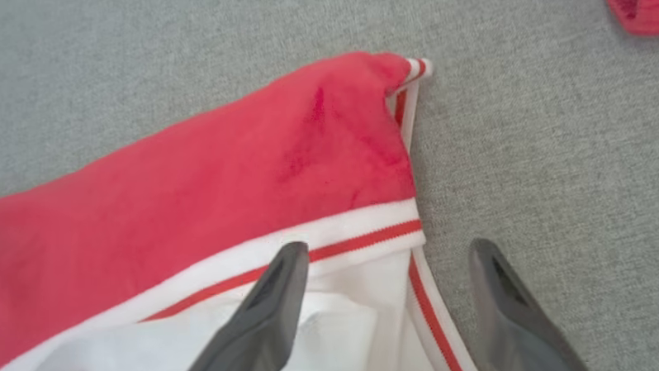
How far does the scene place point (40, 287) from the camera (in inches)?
7.91

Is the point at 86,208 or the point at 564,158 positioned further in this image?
the point at 86,208

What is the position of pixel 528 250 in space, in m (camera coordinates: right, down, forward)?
(0.067, 0.021, 0.127)

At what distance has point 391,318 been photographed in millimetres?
130

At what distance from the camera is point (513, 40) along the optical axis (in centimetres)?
15.2

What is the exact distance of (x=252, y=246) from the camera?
0.512 ft

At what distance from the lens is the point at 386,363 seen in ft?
0.40

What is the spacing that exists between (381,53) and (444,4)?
0.117 feet

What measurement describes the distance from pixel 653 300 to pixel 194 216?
0.17m

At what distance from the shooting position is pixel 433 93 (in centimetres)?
15.8

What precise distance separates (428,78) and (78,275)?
0.17 metres

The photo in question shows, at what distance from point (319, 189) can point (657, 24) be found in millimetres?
124

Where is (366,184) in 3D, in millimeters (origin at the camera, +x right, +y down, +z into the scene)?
(13, 0, 147)

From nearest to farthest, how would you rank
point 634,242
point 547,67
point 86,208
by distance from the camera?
1. point 634,242
2. point 547,67
3. point 86,208

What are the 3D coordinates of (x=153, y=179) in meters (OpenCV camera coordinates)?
(-0.074, -0.002, 0.191)

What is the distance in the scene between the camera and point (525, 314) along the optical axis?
0.08 m

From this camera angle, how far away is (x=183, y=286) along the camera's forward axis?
16.4 centimetres

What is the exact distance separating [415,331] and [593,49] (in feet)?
0.39

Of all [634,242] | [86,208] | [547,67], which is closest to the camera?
[634,242]

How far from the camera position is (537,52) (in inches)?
5.77

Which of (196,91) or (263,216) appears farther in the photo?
(196,91)

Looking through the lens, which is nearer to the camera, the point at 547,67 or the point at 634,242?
the point at 634,242

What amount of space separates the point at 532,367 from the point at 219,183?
13.8 cm
